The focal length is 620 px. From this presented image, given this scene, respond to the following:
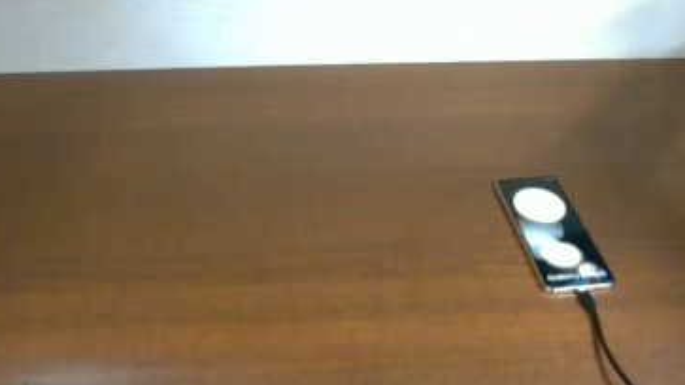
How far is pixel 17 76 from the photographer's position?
0.873m

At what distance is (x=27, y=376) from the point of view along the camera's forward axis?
0.497 metres

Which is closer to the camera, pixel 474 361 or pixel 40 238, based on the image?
pixel 474 361

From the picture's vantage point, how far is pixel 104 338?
1.732 feet

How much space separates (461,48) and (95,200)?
55.3 centimetres

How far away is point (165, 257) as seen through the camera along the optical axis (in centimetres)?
60.5

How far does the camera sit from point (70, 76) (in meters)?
0.877

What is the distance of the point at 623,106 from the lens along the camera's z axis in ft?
2.763

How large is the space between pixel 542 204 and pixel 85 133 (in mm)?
554

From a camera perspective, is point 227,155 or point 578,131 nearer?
point 227,155

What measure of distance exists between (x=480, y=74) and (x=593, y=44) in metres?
0.184

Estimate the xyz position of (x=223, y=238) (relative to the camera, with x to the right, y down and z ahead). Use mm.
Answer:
(-122, 48, 629)

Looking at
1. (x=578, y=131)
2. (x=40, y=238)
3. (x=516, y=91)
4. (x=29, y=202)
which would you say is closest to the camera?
(x=40, y=238)

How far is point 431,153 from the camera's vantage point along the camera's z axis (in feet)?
2.460

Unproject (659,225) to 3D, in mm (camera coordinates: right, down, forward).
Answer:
(340, 36, 656)

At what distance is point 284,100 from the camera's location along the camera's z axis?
836 millimetres

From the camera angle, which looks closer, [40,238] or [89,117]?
[40,238]

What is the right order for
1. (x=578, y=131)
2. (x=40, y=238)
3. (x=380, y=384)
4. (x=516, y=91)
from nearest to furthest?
(x=380, y=384)
(x=40, y=238)
(x=578, y=131)
(x=516, y=91)

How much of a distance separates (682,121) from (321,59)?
0.499 meters

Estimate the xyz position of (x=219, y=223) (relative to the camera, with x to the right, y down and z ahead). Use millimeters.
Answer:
(-130, 34, 647)

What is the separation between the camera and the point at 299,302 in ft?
1.855

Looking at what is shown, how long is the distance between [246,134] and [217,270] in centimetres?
23.2

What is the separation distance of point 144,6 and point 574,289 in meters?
0.646
